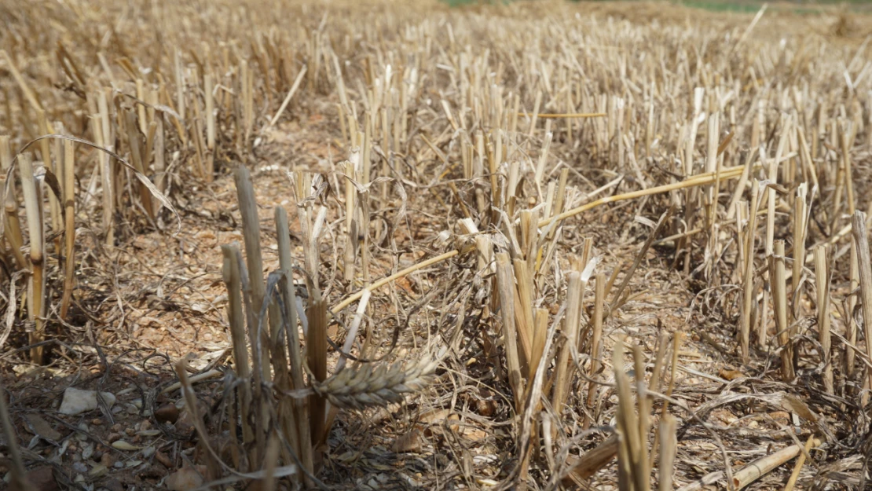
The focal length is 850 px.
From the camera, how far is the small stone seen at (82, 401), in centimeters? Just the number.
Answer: 45.1
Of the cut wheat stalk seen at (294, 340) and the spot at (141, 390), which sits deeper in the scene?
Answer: spot at (141, 390)
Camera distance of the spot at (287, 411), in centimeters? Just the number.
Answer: 37.8
